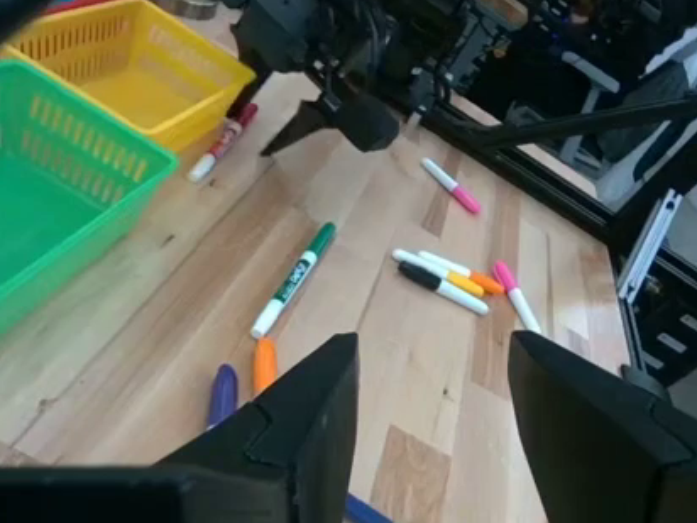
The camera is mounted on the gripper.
Question: For alignment with the orange marker seen at (268, 351), is a left correction of the hand required?
1) Yes
2) No
Answer: 1) Yes

Question: Is the orange marker seen at (268, 351) beyond where the jaws end up after a 100 mm advance along their pointing direction?
1) No
2) Yes
Answer: 2) Yes

Question: The green-capped marker seen at (327, 232): nearer than 200 mm to the end effector's fingertips?
1) No
2) Yes
Answer: 1) No

